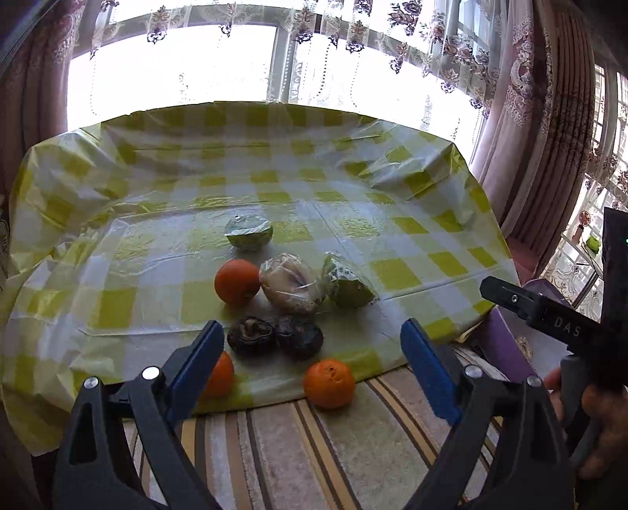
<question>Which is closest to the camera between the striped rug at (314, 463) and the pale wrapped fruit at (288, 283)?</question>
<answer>The striped rug.</answer>
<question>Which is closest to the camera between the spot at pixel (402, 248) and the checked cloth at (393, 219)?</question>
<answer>The spot at pixel (402, 248).</answer>
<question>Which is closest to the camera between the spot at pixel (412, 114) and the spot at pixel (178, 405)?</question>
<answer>The spot at pixel (178, 405).</answer>
